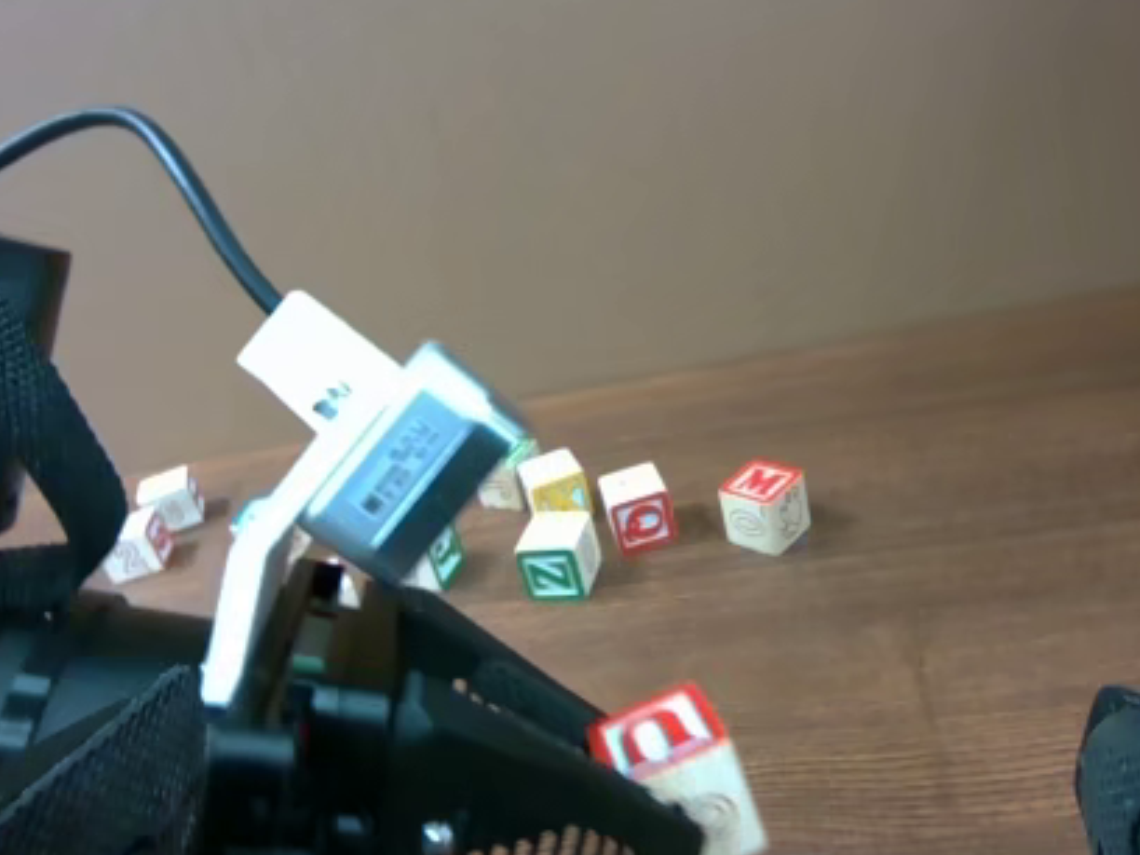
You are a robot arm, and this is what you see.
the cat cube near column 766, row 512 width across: 0.041 meters
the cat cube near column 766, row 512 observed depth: 0.419 meters
